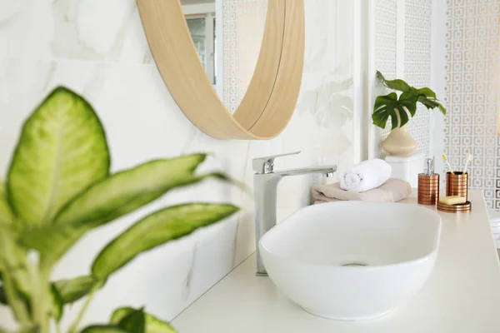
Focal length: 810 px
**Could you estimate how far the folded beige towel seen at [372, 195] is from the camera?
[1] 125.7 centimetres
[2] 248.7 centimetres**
2

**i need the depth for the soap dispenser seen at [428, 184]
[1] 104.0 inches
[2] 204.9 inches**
1

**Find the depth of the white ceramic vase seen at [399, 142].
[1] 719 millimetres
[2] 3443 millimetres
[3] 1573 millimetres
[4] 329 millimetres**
2

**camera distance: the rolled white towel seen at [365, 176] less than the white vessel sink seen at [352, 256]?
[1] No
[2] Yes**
1

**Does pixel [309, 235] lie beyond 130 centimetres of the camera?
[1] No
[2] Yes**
2

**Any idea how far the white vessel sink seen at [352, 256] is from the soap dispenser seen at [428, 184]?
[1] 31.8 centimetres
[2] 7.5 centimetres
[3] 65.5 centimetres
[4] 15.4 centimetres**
3

